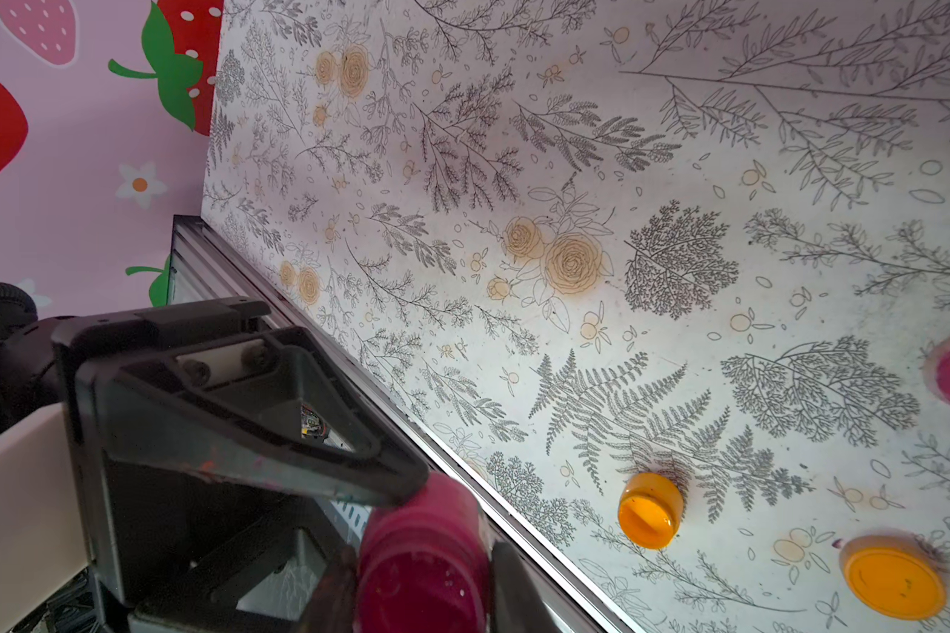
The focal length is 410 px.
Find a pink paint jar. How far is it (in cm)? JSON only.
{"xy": [422, 594], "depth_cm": 8.3}
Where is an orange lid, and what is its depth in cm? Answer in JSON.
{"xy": [895, 581], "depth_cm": 19.6}
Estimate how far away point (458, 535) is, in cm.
8.5
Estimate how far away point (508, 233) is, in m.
0.305
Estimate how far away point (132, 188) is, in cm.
57.0
